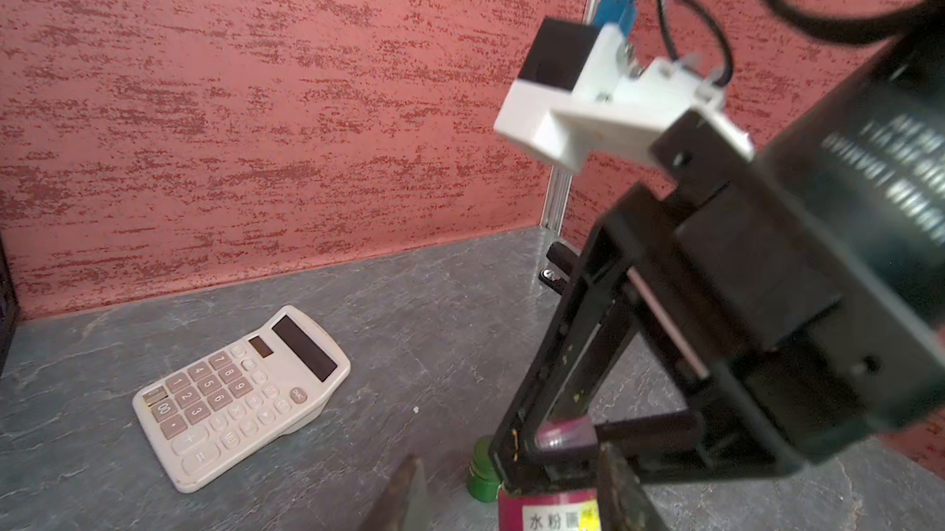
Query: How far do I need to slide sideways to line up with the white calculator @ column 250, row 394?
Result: From here, 22.7 centimetres to the left.
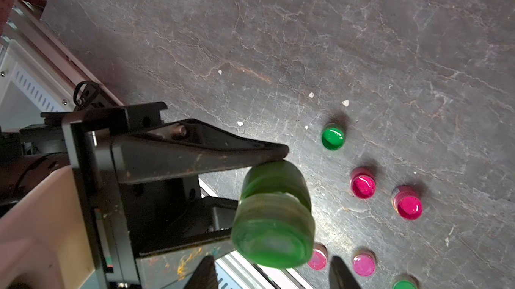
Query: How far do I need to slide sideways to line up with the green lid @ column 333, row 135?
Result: From here, 7.4 centimetres to the right.
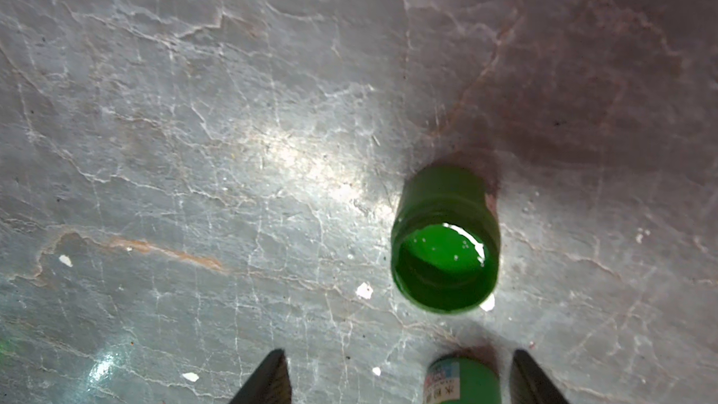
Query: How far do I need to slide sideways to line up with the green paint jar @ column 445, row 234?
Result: From here, 1.1 centimetres to the right.
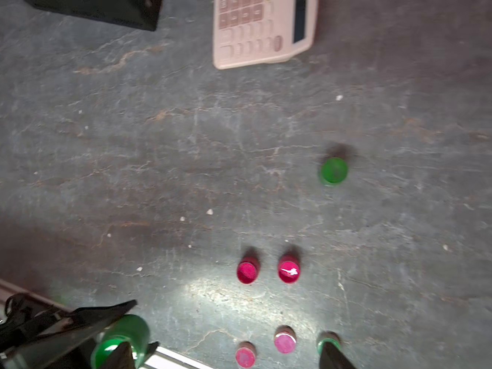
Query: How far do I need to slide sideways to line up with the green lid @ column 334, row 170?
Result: From here, 13.5 centimetres to the right.
